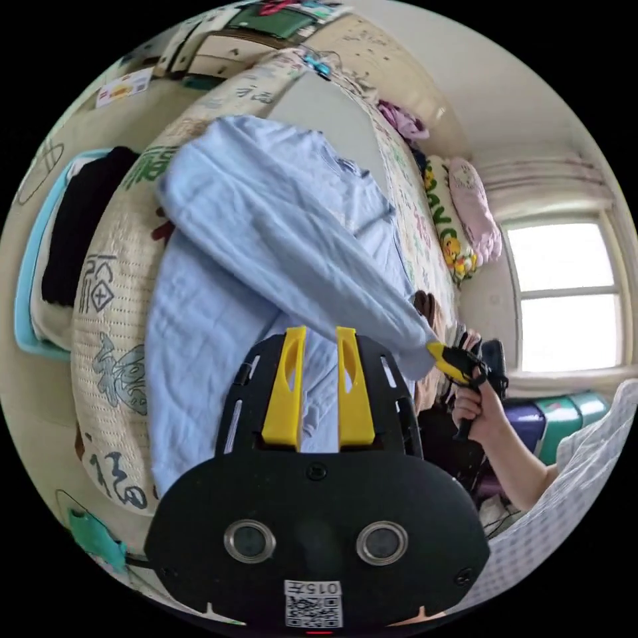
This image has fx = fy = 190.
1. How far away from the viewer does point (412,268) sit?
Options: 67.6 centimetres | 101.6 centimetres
67.6 centimetres
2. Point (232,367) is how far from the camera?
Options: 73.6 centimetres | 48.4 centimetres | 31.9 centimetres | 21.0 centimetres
21.0 centimetres
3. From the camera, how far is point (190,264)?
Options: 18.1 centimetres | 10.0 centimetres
18.1 centimetres
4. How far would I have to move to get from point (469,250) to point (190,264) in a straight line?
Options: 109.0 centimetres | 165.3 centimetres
165.3 centimetres
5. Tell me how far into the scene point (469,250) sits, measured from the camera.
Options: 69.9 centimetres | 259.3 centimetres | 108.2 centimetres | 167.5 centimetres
108.2 centimetres
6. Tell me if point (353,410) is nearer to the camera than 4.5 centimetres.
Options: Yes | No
No
